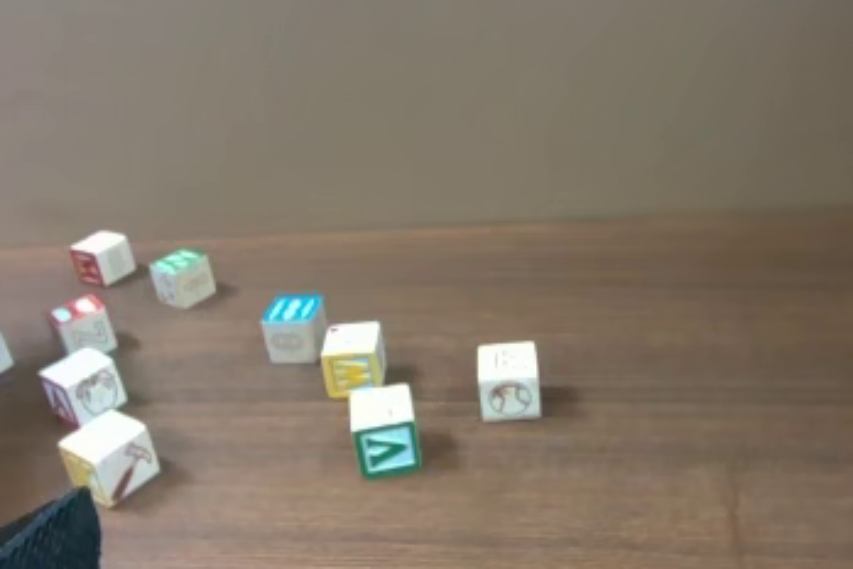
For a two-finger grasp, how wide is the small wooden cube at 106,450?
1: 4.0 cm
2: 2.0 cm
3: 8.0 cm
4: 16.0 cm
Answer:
1: 4.0 cm
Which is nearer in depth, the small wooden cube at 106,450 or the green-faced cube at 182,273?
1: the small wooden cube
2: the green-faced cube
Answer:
1: the small wooden cube
